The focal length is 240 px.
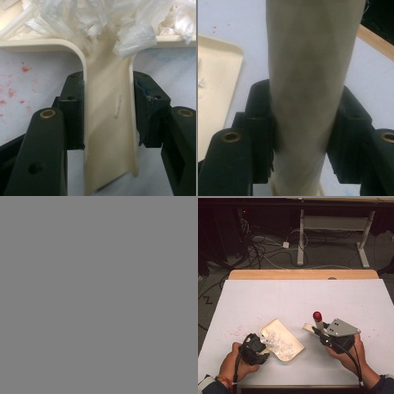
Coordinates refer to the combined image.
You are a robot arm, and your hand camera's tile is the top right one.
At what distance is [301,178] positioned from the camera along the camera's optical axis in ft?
0.333

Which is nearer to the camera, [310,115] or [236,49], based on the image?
[310,115]

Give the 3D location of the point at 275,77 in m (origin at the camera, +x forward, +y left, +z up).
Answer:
(0.073, 0.007, 0.006)

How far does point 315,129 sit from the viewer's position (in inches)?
3.27

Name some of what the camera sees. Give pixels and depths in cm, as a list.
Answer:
- dustpan [215,71]: 27.7 cm

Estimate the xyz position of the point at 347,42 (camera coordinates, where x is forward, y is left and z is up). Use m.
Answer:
(0.064, -0.014, 0.015)

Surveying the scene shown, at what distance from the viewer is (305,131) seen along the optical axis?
0.271 feet

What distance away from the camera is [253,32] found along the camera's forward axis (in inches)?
14.09

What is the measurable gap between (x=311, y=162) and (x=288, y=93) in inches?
1.43

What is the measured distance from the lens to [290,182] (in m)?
0.105

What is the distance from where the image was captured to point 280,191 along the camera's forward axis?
0.387 feet

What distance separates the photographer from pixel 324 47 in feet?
0.203

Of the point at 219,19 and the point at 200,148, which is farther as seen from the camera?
the point at 219,19

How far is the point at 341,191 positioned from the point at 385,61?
10.35 inches

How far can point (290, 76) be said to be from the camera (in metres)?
0.069

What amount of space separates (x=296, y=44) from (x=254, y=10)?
37.6cm

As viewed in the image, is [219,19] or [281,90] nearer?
[281,90]

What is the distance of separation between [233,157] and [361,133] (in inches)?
1.68
